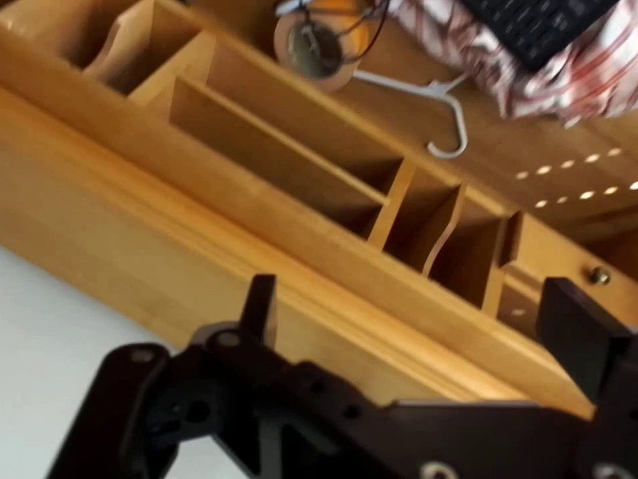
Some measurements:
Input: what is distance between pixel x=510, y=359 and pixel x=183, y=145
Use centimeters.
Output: 32.7 centimeters.
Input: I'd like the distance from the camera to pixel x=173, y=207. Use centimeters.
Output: 38.2 centimeters.
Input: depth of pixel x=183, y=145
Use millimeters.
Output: 387 millimeters.
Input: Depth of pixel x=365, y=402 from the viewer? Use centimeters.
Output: 8.8 centimeters.
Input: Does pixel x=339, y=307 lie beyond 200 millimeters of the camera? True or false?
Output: True.
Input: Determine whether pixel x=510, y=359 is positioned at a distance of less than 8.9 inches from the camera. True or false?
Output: False.
